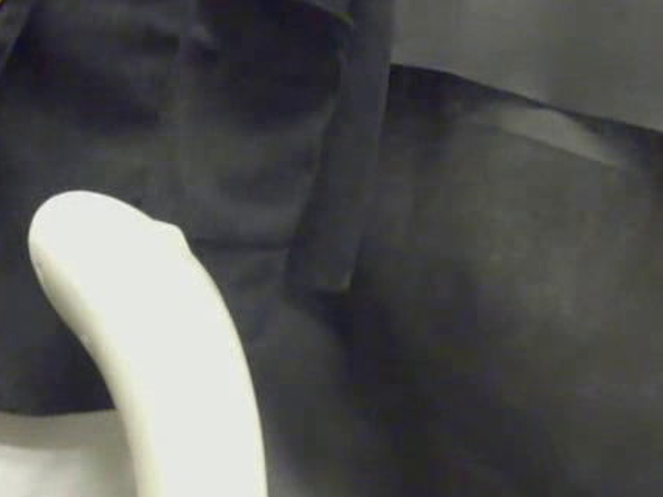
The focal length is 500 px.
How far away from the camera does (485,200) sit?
40.8cm

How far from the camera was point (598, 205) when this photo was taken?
0.354 meters

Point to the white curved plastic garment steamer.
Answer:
[166, 446]

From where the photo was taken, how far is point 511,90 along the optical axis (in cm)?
40.6

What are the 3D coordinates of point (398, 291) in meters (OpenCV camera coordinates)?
(0.060, 0.042, 0.435)

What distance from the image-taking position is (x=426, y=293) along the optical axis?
0.421 metres

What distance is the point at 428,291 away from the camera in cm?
42.0

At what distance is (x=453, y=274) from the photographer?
0.412m

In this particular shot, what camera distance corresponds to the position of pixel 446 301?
0.410 meters

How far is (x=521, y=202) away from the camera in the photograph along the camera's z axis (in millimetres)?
391

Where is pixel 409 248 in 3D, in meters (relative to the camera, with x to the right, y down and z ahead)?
(0.069, -0.002, 0.437)
